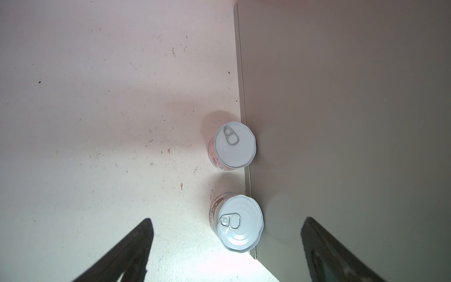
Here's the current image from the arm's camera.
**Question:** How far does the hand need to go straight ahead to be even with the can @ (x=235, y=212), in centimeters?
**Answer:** 10.5 cm in the pointing direction.

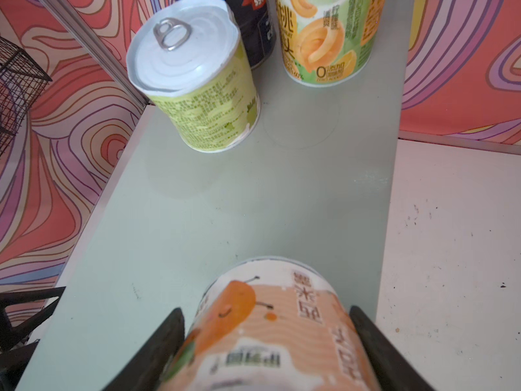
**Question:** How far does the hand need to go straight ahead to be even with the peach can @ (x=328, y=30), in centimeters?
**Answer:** 10.6 cm in the pointing direction.

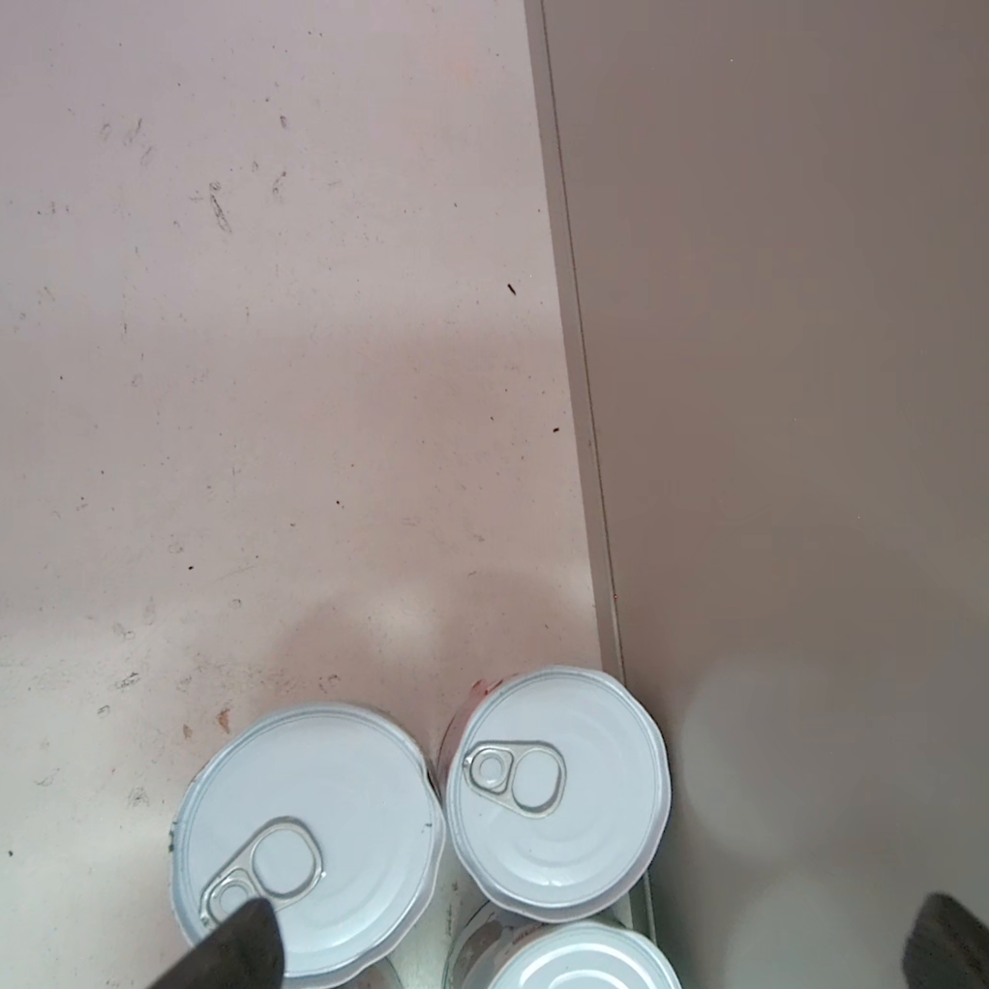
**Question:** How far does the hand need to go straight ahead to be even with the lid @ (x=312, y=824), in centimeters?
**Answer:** 7.9 cm in the pointing direction.

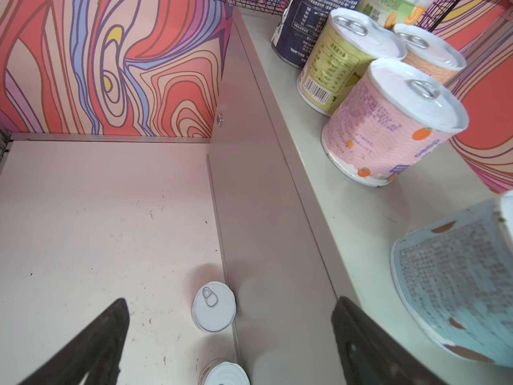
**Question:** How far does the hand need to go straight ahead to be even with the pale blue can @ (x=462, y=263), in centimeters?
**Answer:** 2.2 cm in the pointing direction.

